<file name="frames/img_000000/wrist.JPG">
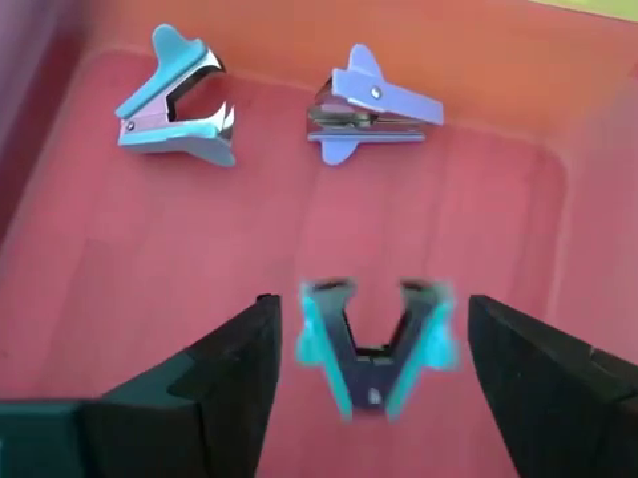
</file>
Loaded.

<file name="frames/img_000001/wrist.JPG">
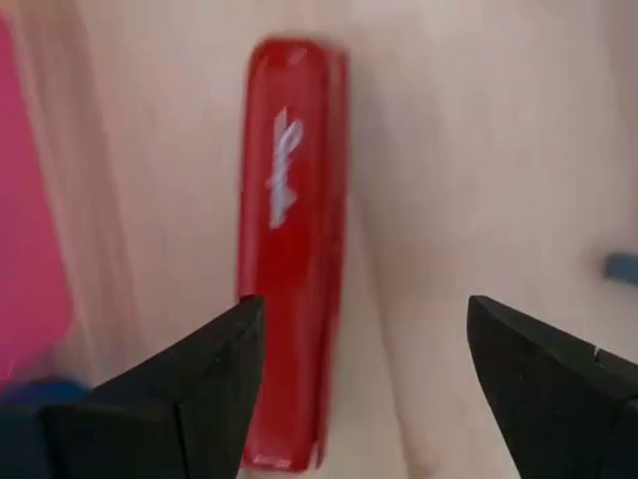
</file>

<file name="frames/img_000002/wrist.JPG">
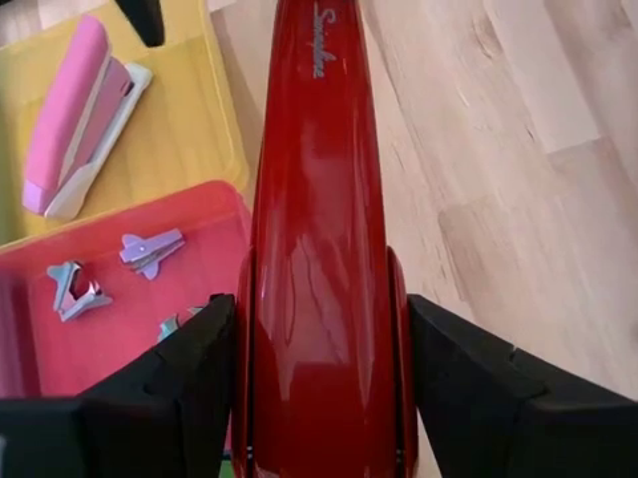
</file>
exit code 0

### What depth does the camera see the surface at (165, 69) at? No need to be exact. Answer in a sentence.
The depth is 0.41 m.

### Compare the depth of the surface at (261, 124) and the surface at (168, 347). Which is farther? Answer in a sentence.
That would be the surface at (261, 124).

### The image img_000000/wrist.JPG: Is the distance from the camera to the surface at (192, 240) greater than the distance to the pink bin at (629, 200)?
yes

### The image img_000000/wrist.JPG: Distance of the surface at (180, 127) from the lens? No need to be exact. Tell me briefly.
Looks like 0.18 m.

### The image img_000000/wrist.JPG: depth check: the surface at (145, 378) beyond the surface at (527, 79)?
no

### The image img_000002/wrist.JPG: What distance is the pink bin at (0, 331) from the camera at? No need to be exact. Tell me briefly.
Approximately 0.36 m.

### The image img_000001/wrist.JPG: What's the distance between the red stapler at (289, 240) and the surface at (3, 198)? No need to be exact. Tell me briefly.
Around 0.16 m, point to point.

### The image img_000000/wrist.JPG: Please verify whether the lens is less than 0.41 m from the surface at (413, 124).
yes

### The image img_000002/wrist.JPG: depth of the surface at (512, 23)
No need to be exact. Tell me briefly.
About 0.37 m.

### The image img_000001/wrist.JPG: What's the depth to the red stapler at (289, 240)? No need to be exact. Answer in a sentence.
It's about 0.15 m away.

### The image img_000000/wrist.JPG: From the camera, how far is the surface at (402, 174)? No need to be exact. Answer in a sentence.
It's about 0.19 m away.

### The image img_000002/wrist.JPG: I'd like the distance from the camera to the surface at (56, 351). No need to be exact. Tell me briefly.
0.38 m from the camera.

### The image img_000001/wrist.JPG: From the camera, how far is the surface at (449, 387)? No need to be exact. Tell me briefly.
0.20 m or so.

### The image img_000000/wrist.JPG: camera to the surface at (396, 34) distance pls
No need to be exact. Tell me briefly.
Depth: 0.16 m.

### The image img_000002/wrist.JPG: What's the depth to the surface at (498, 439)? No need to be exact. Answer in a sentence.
I'd estimate 0.07 m.

